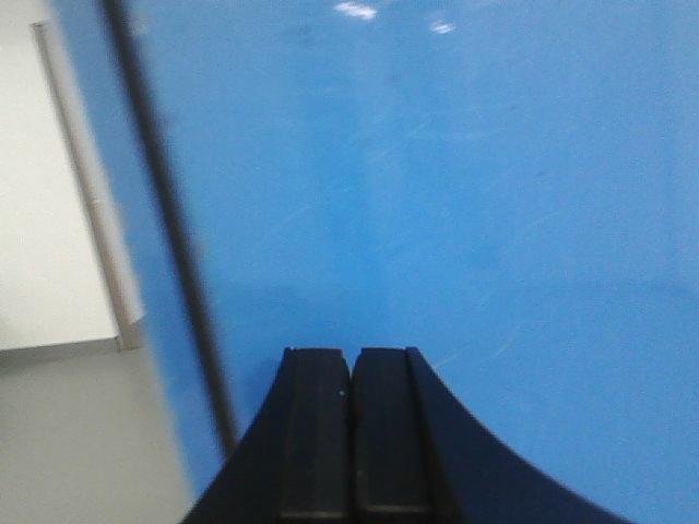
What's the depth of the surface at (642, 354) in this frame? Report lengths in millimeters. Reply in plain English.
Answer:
The surface at (642, 354) appears at a camera distance of 167 mm.
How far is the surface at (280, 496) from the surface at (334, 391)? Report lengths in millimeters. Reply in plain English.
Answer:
Measured in 3D, the distance from the surface at (280, 496) to the surface at (334, 391) is 27 mm.
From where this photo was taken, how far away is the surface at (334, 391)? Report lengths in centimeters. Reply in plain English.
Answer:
The estimated depth of the surface at (334, 391) from the camera is 10 cm.
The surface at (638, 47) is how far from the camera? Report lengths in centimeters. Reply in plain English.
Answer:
The distance from the camera to the surface at (638, 47) is 14 cm.
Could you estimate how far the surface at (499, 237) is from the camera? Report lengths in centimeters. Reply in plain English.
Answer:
The camera is separated from the surface at (499, 237) by 15 cm.
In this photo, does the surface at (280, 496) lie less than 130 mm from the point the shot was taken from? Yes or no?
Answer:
Yes.
